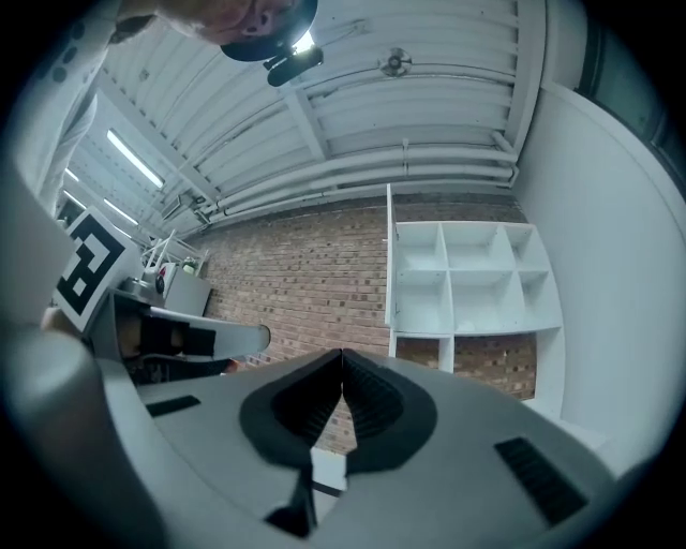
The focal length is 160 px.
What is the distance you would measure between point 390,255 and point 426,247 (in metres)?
0.669

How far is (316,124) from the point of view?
45.39 inches

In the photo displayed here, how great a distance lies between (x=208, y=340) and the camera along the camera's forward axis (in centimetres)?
9.7

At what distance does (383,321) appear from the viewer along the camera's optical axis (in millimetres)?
1038

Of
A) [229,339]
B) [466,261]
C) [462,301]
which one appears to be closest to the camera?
[229,339]

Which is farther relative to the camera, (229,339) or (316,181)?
(316,181)

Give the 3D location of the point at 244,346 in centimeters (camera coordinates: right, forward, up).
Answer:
(-8.3, 11.9, -6.4)

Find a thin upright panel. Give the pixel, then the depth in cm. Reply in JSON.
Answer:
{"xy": [391, 257], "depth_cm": 56.5}

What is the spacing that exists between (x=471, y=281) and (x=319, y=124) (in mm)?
1777

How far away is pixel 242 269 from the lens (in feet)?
5.467

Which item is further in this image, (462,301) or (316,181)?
(316,181)

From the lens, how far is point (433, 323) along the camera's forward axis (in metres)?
0.855

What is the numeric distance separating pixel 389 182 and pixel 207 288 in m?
2.300

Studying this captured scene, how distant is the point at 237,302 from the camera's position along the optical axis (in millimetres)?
1493

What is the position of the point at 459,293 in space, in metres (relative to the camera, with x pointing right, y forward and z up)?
(0.732, 0.881, -0.132)

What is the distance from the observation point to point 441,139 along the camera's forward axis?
3.701 feet

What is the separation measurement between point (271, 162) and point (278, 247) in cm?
104.8

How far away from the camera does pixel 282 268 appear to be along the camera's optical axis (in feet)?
4.865
